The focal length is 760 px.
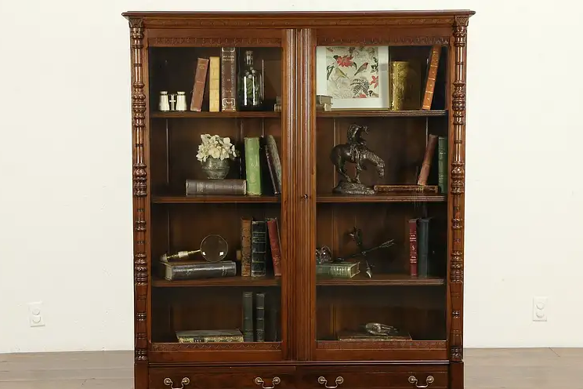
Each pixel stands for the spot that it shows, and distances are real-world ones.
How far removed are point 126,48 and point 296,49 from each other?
1350 mm

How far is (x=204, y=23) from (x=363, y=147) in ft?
2.57

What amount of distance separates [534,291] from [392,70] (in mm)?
1730

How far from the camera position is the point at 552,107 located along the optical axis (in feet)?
13.1

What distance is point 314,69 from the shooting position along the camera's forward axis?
2.96m

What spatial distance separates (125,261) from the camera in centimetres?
401

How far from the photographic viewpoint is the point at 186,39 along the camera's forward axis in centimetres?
294

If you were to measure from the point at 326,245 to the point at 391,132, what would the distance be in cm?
52

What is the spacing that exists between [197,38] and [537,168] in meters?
2.04

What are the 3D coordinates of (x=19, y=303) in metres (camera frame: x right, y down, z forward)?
(-1.43, 0.57, 4.00)

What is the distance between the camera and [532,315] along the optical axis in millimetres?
4084

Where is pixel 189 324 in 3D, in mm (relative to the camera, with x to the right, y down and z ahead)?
(-410, 520, 3047)

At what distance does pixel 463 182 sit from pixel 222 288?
1.04 m

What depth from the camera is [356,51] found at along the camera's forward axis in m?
2.99

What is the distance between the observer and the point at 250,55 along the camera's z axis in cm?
297

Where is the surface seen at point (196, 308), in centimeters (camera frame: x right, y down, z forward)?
(-38, 46, 305)

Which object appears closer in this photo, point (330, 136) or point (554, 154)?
point (330, 136)

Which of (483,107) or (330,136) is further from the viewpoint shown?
(483,107)

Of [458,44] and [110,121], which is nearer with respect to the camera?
[458,44]

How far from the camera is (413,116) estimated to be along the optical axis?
3012mm

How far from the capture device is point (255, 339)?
3.04m
